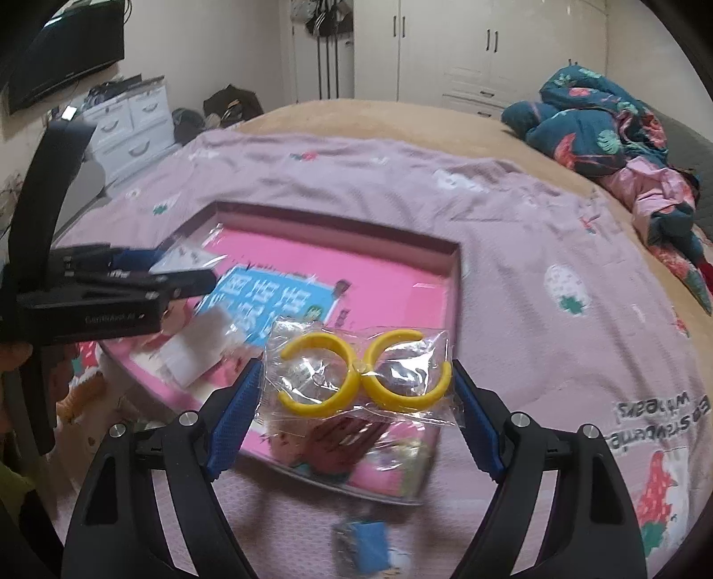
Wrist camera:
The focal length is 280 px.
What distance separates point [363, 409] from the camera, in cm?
10.1 cm
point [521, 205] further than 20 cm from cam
yep
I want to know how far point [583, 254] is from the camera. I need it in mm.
278 mm
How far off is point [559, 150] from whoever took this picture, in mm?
681 mm
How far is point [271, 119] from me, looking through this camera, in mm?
867 mm
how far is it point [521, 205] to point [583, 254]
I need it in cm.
13.8 cm
